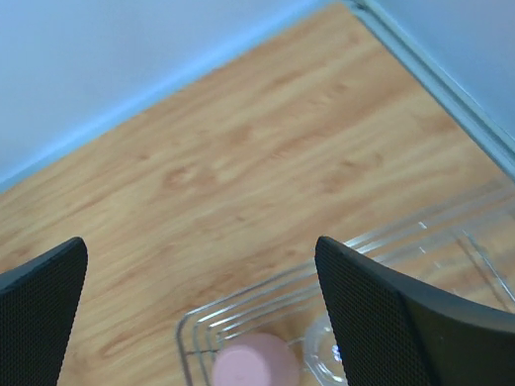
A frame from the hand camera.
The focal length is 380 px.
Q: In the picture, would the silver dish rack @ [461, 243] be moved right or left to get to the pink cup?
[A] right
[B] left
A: [B]
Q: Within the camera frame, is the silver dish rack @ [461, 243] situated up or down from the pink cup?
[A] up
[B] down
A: [A]
